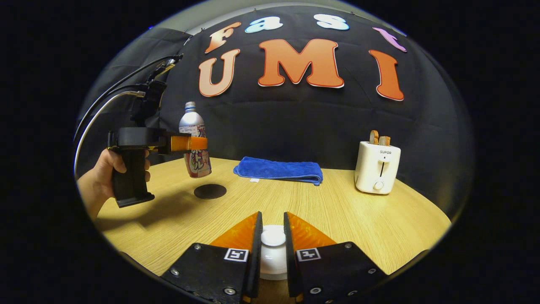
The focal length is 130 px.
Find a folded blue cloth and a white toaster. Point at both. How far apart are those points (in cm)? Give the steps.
Folded blue cloth: at (279, 170), depth ≈ 48.8 cm
White toaster: at (377, 166), depth ≈ 28.3 cm
Gap across the image ≈ 26.5 cm
Depth gap = 48.8 - 28.3 = 20.5 cm
Distance = √(gap across the image² + depth gap²) = √(26.5² + 20.5²) = 33.5 cm
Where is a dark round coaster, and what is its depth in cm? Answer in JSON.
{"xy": [210, 191], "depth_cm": 34.6}
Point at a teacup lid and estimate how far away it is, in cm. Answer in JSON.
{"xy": [273, 247], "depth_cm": 9.0}
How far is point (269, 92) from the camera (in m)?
0.517
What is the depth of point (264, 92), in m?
0.523
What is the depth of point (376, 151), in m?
0.282
